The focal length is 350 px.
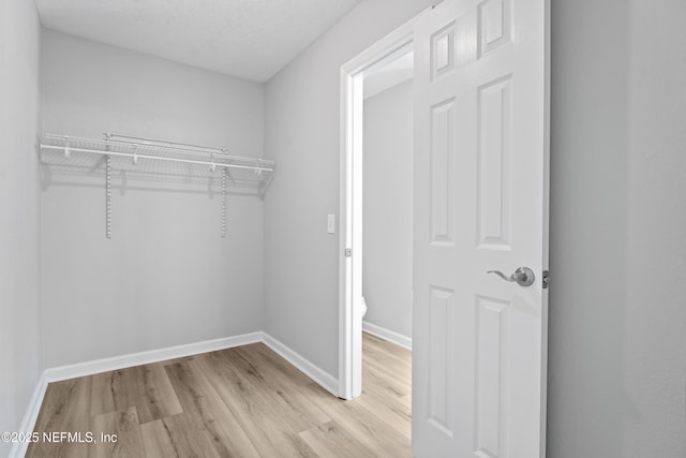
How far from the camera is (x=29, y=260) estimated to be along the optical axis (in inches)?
77.5

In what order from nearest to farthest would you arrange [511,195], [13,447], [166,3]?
[511,195] → [13,447] → [166,3]

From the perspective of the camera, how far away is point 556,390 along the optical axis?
1.23 meters

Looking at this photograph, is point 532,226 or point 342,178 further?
point 342,178

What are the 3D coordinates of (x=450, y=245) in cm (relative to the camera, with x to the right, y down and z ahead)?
(46, 7, 150)

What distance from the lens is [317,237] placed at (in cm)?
257

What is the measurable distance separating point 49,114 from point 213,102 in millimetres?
1172

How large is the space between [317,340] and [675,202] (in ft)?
6.99

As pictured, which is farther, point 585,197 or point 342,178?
point 342,178

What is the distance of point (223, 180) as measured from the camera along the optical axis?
124 inches

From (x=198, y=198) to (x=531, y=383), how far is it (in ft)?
9.13

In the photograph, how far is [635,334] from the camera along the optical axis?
1.04 m

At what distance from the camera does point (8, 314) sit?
149 cm

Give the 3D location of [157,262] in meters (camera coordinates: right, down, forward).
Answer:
(-1.53, 0.27, 2.87)

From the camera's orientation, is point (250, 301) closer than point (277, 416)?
No

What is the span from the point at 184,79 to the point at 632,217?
3195mm

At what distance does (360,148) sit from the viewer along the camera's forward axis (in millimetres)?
2279

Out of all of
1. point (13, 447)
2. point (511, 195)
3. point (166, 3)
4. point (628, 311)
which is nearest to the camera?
point (628, 311)

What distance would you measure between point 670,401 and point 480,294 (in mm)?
588

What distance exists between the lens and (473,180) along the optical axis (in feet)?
4.56

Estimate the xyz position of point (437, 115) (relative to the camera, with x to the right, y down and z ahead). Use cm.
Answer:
(42, -51, 156)

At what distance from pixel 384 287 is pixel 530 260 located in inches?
95.1

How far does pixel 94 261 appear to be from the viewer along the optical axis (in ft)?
8.59
